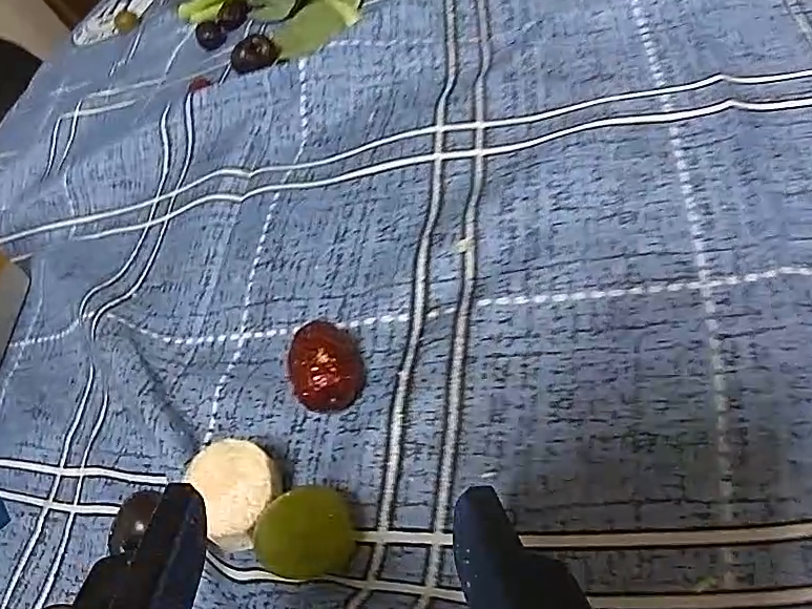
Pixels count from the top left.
**Question:** Jaw opening for the green fruit at (303,533) in millimeters? Return JSON.
**Answer:** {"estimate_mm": 25}

**Question:** From this vantage point, how far off is the green fruit at (303,533) in millimeters? Return JSON.
**Answer:** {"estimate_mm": 154}

**Question:** Please tell me the depth of the blue checked cloth as seen from the camera. Measure in millimeters. Return JSON.
**Answer:** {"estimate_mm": 137}

